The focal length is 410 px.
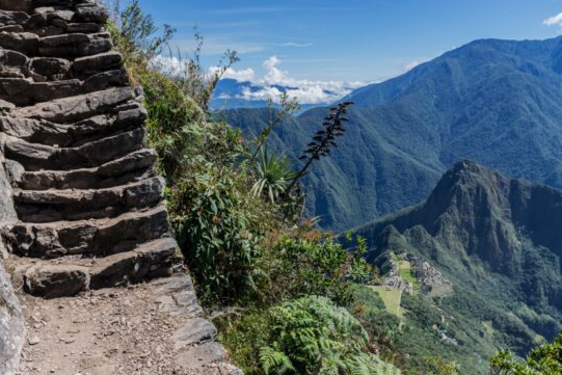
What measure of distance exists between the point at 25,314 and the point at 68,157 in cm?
243

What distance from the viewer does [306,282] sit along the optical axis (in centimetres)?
695

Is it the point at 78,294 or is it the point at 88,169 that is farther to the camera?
the point at 88,169

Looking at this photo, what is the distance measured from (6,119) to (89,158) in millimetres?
1162

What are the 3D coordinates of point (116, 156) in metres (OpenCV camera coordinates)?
(-2.42, -0.46, 6.06)

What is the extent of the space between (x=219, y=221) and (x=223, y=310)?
129cm

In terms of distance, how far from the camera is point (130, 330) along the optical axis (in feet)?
14.5

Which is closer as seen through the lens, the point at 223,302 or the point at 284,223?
the point at 223,302

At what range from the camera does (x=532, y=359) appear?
4605mm

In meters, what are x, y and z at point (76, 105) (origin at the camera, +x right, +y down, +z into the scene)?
(-3.14, -1.26, 6.33)

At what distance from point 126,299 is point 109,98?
10.8 ft

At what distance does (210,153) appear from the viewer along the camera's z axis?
840cm

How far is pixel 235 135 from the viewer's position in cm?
902

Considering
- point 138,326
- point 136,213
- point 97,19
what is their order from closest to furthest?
point 138,326 → point 136,213 → point 97,19

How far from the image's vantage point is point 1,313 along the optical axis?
3692 mm

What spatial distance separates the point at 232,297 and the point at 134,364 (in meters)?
2.16

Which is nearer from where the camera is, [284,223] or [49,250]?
[49,250]

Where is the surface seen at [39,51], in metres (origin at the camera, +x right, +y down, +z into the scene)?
(-4.00, -2.26, 6.86)

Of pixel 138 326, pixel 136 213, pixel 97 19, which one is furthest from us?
pixel 97 19

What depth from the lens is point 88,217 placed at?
547cm

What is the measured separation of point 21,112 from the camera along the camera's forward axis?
602 cm

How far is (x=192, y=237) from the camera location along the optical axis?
19.2 ft

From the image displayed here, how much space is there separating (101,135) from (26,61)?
1724 millimetres
